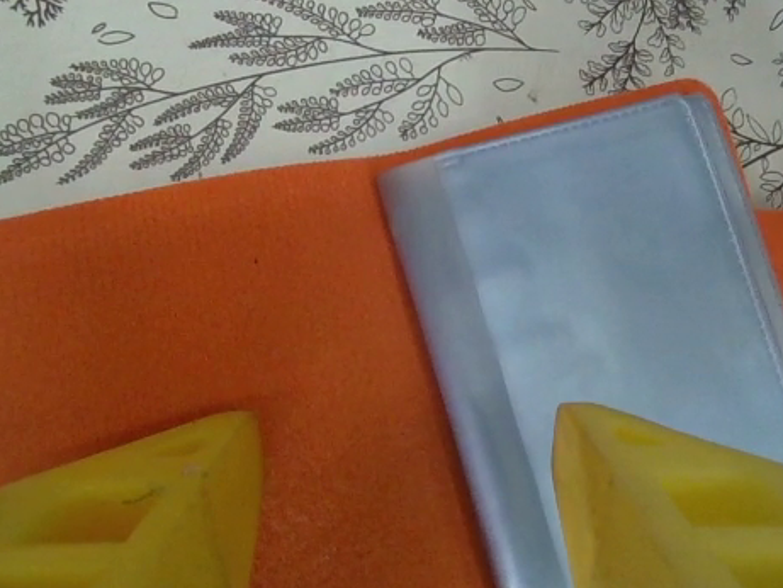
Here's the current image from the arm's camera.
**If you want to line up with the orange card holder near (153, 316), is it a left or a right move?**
Left

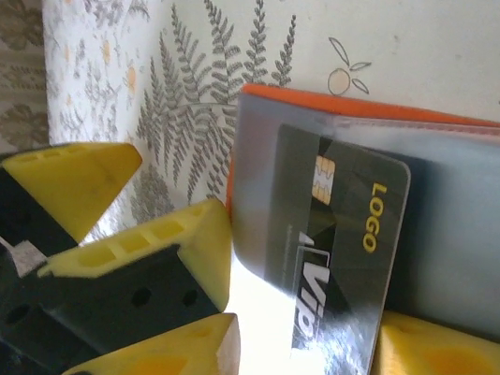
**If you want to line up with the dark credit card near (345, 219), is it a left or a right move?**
Right

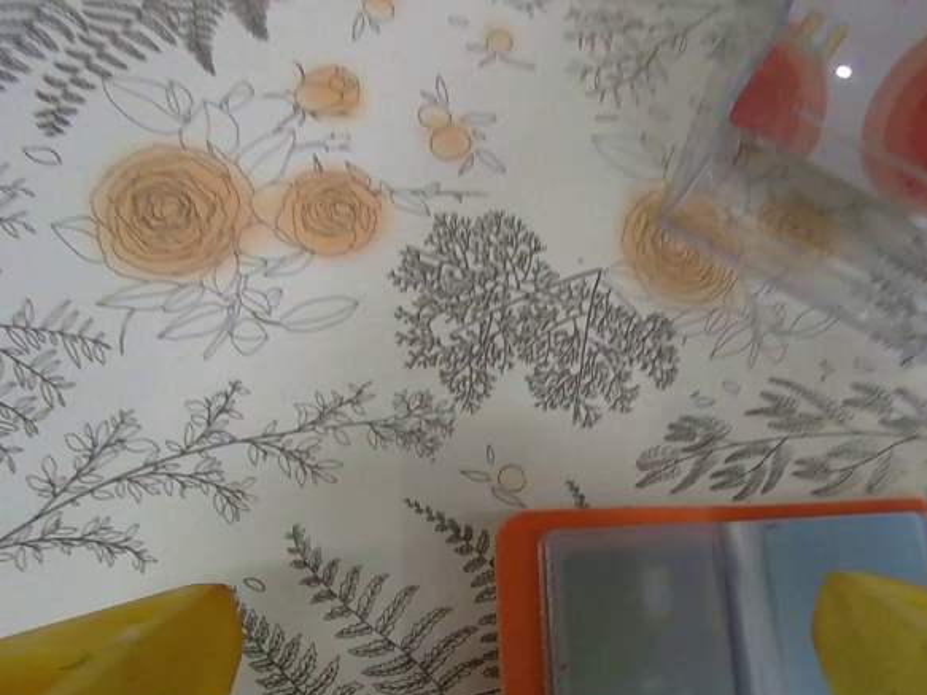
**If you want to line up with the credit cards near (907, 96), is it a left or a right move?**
Right

